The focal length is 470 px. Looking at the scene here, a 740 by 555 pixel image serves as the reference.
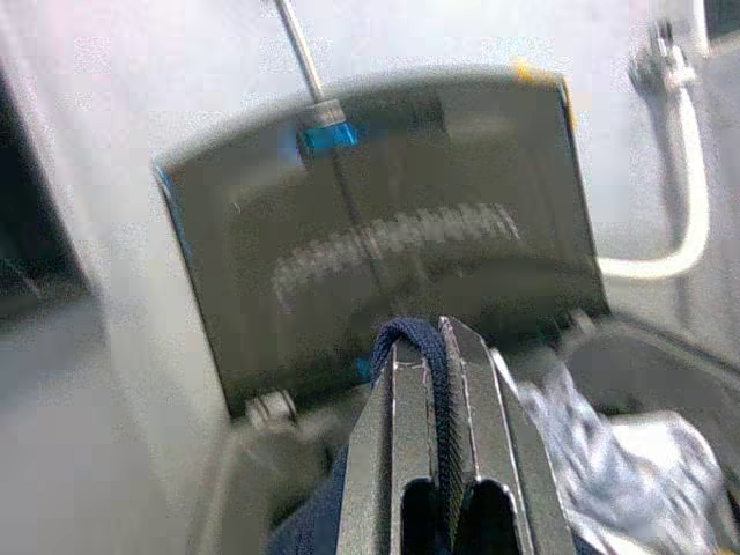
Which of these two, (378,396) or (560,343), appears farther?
(560,343)

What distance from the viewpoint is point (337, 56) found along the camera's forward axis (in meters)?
0.66

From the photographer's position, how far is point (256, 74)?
0.66 metres

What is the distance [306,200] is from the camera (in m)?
0.51

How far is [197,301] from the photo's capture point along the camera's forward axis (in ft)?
1.69

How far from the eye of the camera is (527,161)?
530 millimetres

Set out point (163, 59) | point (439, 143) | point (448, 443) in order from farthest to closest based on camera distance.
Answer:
1. point (163, 59)
2. point (439, 143)
3. point (448, 443)

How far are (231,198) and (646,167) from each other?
0.63m

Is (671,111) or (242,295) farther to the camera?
(671,111)

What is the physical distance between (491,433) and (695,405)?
0.46 m

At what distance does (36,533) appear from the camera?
17.13 inches

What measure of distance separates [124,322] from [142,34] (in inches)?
15.73

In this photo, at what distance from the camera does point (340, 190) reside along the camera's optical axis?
516 millimetres

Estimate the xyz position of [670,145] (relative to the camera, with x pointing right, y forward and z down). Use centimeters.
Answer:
(46.5, 74.5, -20.9)

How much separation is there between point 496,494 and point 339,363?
490 mm

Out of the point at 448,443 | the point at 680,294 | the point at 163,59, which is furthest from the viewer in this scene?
the point at 680,294

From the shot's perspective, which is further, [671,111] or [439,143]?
[671,111]

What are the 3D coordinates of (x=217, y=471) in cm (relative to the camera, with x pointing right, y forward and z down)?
(-14.9, 44.4, 18.3)

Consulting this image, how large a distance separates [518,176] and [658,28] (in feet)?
1.36

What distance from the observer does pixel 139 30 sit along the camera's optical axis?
633 mm

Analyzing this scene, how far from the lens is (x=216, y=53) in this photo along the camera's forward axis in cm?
64.7

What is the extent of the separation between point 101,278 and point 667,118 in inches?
34.66

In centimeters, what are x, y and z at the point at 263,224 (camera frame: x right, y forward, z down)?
(-12.3, 51.4, -5.7)
